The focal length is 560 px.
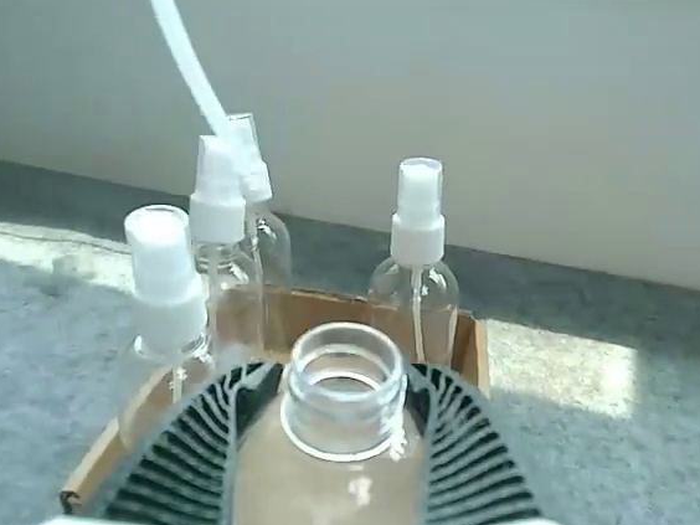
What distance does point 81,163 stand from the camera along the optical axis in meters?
0.551

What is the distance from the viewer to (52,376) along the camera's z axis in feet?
1.014

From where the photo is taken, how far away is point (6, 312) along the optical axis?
1.171 feet

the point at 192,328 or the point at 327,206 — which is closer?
the point at 192,328

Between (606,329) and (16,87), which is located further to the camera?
(16,87)

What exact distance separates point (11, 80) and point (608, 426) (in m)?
0.572

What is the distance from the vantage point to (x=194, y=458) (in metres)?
0.091

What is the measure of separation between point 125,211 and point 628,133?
407mm

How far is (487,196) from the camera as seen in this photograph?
0.448m

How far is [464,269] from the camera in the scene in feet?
1.443

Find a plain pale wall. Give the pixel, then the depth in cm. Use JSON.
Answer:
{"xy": [549, 106], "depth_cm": 40.3}

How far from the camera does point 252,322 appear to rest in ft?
0.834

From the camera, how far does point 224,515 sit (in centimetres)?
8.2

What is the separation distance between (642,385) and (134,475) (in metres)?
0.323

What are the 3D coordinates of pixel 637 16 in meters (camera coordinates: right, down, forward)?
(0.188, -0.161, 0.361)

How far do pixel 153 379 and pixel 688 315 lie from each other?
1.228 ft

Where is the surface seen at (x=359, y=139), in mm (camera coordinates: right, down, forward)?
(8, -101, 457)

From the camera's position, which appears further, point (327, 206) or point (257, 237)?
point (327, 206)
